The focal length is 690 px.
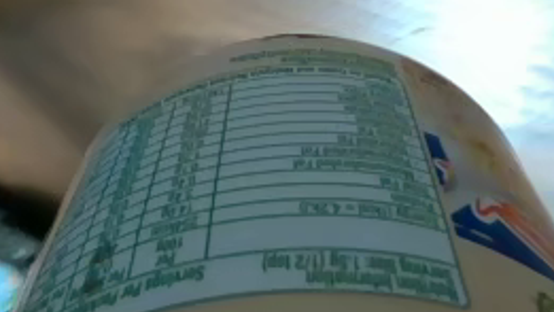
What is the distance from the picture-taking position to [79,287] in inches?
2.82

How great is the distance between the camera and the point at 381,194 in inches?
2.87

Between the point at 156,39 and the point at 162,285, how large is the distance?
0.946 ft

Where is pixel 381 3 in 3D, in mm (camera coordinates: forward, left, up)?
(269, -41, 61)

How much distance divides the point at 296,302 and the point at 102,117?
36.0 centimetres

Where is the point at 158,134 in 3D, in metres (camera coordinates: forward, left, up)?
(0.087, 0.015, 0.003)

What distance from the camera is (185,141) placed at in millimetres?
83

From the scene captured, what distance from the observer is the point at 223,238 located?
2.71 inches

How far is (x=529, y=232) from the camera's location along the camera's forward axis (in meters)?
0.078

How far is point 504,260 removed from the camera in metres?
0.071

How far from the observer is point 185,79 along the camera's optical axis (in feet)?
0.315

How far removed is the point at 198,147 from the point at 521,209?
39 millimetres

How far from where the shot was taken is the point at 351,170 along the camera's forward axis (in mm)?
75

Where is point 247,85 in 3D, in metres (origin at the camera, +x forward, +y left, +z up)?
(0.089, 0.004, 0.009)

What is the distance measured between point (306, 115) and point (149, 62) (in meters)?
0.284

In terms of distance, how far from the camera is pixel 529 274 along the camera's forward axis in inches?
2.82

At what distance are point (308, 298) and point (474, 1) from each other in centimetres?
21.2
